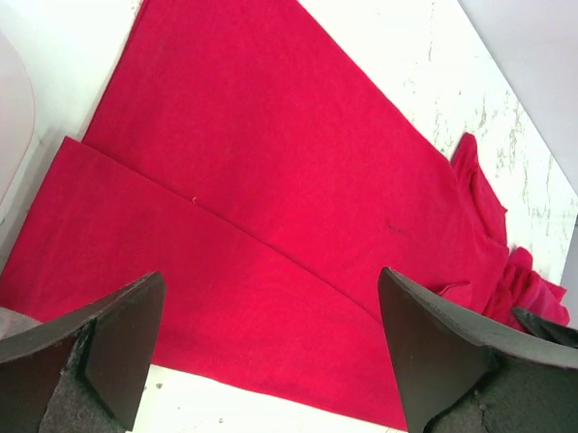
Q: Operator check: the red cloth @ column 245, row 169 left or right of TCP?
A: left
Q: What is the projected distance from the fingertips to the red cloth @ column 245, row 169 along the approach direction? Use cm. Just the number.
A: 15.9
